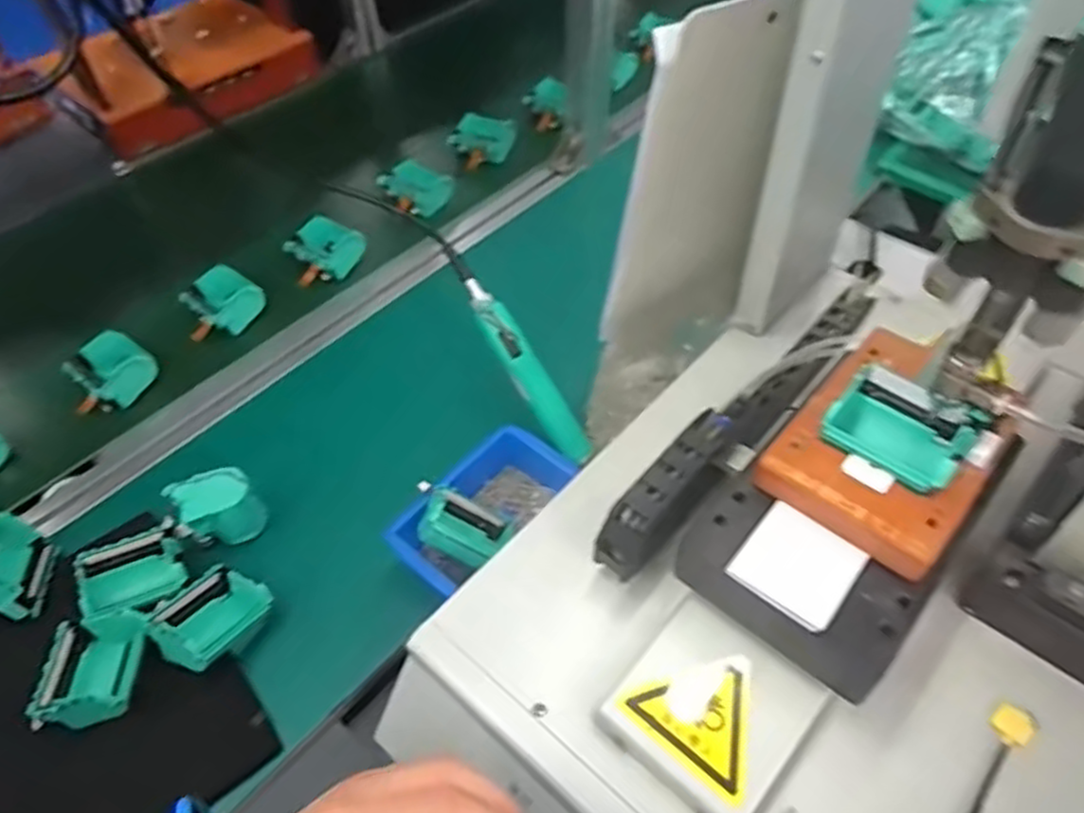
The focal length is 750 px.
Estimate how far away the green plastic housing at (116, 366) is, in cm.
73.4
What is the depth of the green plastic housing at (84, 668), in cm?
52.6
